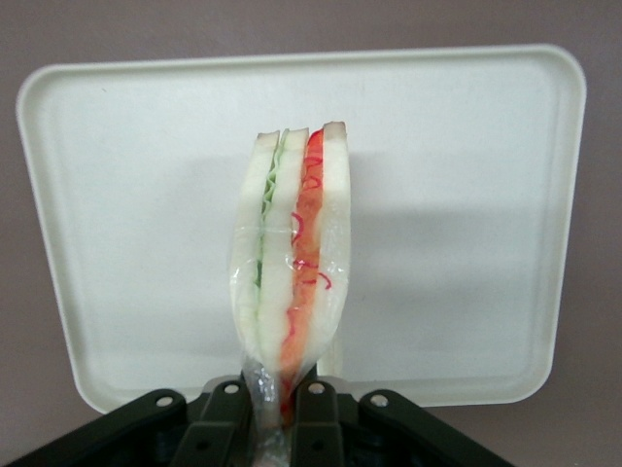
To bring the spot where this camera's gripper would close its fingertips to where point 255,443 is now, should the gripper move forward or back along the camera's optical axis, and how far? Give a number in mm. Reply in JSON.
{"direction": "back", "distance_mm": 42}

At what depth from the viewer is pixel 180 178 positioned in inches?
10.72

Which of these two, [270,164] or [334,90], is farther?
[334,90]

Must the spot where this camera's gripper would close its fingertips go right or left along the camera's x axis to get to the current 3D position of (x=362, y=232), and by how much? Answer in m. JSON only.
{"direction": "right", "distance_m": 0.049}

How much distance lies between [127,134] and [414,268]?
23.1 cm

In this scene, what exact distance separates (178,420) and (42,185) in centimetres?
24.5

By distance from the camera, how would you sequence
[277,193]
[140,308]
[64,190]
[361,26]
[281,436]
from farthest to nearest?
[140,308]
[64,190]
[361,26]
[277,193]
[281,436]

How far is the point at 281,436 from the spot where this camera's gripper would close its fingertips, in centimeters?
4.1

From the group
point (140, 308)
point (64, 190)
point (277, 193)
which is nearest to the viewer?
point (277, 193)

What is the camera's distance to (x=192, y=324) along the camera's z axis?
11.81 inches

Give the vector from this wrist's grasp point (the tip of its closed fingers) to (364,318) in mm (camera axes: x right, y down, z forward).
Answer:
(53, 11, 136)

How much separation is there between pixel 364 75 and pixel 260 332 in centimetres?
19.6

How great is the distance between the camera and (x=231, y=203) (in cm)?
27.7

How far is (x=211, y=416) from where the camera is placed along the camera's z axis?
4.02 inches

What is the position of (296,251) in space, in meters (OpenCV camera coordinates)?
(-0.007, 0.005, 0.149)

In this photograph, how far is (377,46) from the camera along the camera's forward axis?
254 millimetres

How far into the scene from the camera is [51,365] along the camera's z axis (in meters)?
0.310

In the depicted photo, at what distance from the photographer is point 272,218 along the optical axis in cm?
15.8

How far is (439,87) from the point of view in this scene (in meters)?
0.258

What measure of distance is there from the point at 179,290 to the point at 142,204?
0.071 meters

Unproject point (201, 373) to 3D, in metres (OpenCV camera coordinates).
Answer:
(-0.093, 0.111, 0.310)

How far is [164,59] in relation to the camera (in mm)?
255

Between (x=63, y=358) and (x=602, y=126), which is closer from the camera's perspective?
(x=602, y=126)

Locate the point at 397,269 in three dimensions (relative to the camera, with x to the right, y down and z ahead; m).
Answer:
(0.065, 0.023, 0.289)

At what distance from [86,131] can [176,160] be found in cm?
6.5

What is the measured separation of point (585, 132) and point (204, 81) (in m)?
0.271
